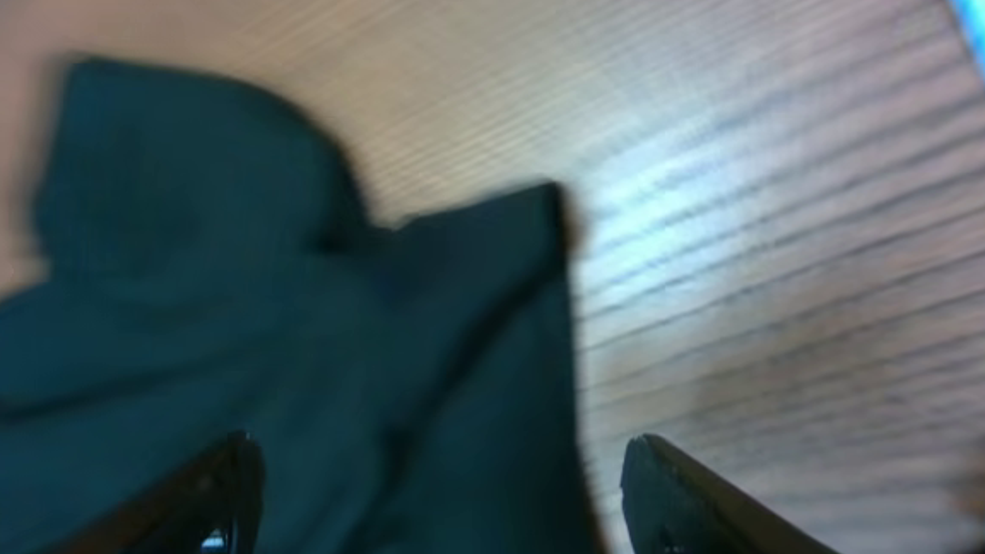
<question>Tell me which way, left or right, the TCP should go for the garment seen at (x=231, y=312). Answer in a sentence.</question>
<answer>I'm going with left.</answer>
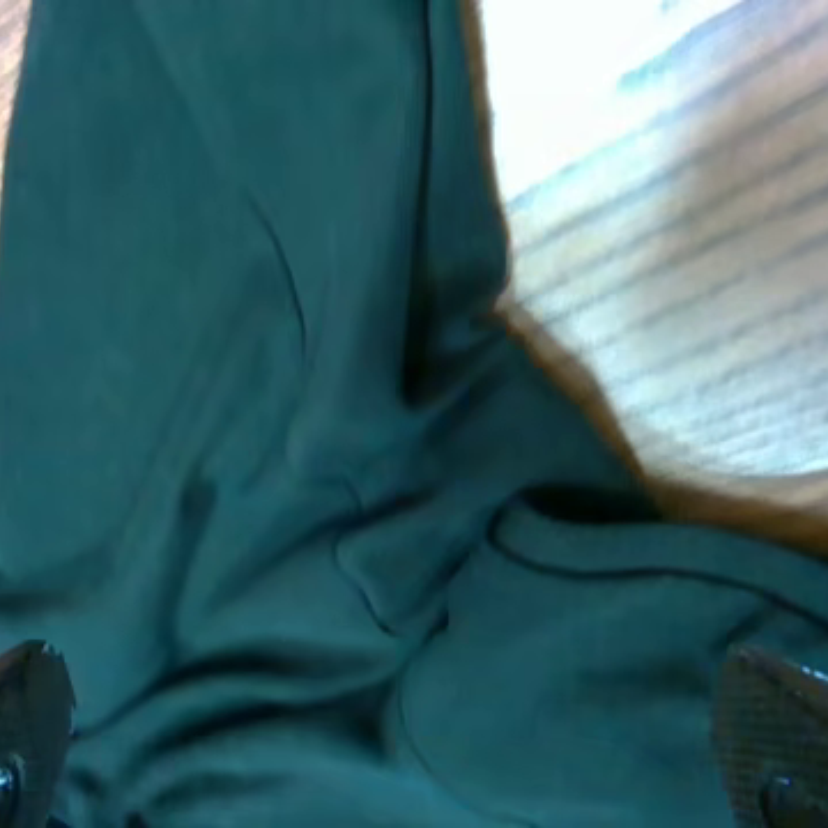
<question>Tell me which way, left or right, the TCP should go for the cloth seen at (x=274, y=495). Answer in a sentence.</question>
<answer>I'm going with left.</answer>
